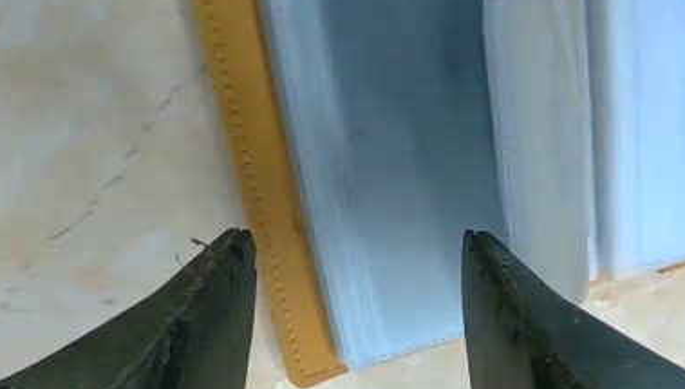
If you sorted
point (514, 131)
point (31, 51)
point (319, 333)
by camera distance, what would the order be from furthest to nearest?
1. point (319, 333)
2. point (514, 131)
3. point (31, 51)

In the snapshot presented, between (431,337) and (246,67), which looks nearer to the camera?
(246,67)

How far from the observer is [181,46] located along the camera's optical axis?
0.513ft

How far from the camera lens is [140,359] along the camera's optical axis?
0.287ft

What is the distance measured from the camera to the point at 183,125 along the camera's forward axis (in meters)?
0.164

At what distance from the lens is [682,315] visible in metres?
0.225

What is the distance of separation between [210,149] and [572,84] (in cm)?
8.3

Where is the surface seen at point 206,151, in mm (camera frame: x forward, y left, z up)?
(167, 29, 9)

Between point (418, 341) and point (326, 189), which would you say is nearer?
point (326, 189)

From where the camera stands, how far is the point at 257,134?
0.168m

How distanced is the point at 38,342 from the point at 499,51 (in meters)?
0.120

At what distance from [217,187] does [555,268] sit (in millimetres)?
83

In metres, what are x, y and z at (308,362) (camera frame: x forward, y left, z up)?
(0.196, 0.008, -0.041)

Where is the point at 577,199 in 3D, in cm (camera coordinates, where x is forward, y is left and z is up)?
(19.0, -5.7, -0.1)

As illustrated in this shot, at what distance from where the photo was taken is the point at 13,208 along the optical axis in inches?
6.39

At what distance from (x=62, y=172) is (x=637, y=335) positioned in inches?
6.35

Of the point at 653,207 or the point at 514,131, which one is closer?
the point at 514,131

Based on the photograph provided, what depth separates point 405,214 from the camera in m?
0.182

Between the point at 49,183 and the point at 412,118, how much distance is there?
0.078m

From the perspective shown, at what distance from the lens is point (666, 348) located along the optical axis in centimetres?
22.9

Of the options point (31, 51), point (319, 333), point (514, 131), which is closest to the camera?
point (31, 51)

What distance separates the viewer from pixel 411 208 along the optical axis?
0.181 m

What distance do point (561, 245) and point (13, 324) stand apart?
0.127 meters
